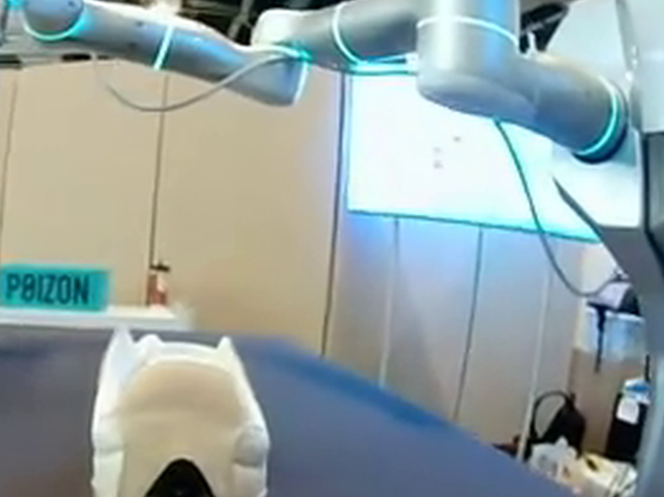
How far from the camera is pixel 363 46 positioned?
0.732 meters

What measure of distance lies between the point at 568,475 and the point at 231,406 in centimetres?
237.3

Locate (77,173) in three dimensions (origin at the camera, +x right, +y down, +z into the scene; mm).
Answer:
(-1154, -391, 2289)

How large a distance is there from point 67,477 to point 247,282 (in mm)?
2054

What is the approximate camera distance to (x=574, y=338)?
9.672 feet

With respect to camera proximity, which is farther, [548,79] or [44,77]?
[44,77]

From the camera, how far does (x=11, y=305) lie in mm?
1654

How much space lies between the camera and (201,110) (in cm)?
236.9

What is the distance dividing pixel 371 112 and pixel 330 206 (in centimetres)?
47.3

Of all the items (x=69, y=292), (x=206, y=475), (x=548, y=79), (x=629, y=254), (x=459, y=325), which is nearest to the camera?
(x=206, y=475)

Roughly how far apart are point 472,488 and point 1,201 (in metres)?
2.525

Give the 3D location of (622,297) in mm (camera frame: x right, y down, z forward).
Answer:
(1681, 186, 2763)

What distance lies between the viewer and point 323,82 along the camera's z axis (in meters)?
2.434

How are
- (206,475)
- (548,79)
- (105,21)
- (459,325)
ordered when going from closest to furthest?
(206,475) < (548,79) < (105,21) < (459,325)

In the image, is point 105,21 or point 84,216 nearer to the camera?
point 105,21

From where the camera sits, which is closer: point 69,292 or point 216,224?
point 69,292

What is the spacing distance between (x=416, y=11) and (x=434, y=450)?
1.638ft

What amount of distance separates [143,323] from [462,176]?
1.343 meters

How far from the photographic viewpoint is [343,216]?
96.80 inches

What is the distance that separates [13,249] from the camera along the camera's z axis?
2230 mm

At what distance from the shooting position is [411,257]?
263.5cm

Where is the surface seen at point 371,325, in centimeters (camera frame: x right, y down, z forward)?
(18.6, 35.5, 249.2)

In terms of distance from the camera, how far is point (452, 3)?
56.1 cm
